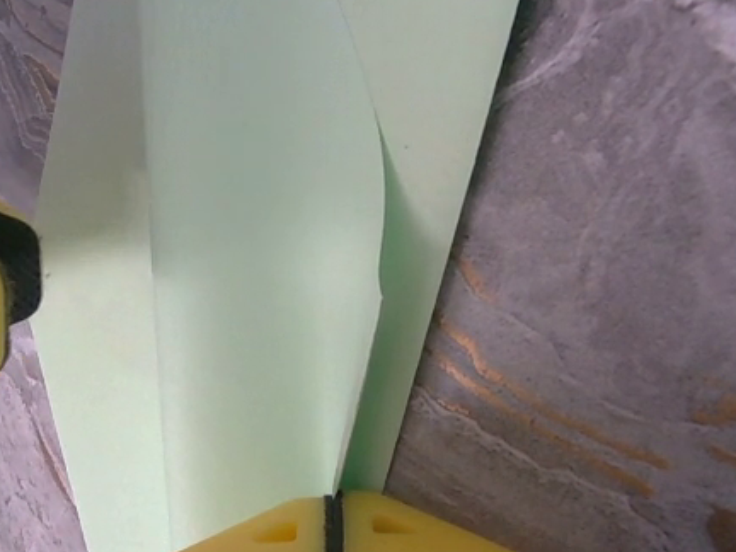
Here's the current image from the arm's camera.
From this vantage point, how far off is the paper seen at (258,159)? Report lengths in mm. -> ~99 mm
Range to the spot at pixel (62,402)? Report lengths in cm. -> ~13.8 cm
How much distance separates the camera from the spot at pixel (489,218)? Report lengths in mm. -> ~82 mm
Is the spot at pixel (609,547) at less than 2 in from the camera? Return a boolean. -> false
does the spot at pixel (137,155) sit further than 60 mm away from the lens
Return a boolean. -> true
